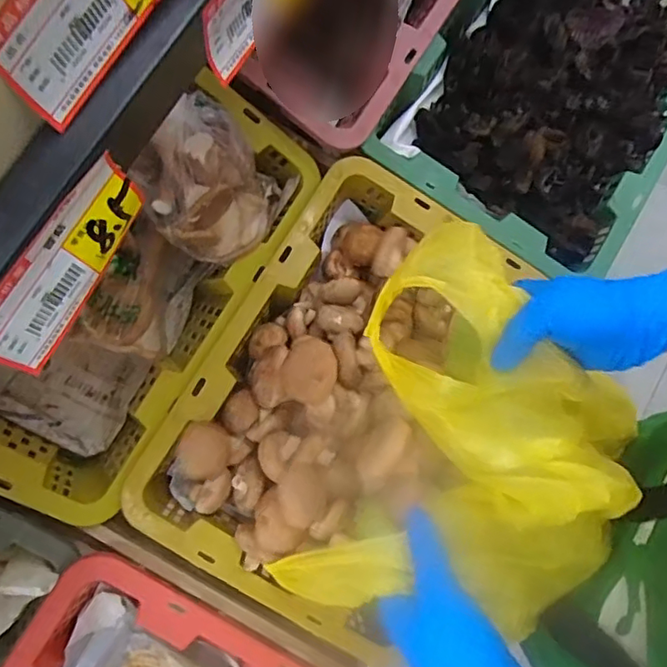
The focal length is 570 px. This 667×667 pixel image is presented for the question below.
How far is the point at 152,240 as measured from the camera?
0.513m

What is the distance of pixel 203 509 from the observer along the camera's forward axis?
0.477 metres

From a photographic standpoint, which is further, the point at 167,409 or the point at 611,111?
the point at 611,111

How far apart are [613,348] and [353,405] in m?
0.193

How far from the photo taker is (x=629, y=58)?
0.593 m

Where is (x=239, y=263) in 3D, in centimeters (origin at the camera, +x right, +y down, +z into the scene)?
(-8.4, -6.3, 51.5)

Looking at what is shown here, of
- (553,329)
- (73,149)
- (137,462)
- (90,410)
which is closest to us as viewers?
(73,149)

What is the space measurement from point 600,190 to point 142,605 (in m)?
0.586

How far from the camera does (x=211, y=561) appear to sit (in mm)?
475

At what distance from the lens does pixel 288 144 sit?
53.4cm

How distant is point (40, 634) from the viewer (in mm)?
450

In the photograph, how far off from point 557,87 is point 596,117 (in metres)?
0.050

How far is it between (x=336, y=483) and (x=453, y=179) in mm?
308

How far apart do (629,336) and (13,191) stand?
36.2 cm

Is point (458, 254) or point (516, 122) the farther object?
point (516, 122)

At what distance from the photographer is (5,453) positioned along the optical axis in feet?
1.492

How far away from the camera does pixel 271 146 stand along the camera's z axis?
53.0cm

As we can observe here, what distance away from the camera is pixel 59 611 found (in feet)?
1.500

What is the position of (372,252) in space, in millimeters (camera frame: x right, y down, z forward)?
(37, -78, 549)

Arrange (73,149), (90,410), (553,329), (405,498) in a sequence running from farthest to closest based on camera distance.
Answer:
(90,410), (405,498), (553,329), (73,149)

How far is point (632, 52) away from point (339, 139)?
0.329 meters

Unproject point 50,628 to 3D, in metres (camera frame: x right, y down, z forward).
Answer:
(-0.225, 0.234, 0.454)

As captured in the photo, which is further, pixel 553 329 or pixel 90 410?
pixel 90 410
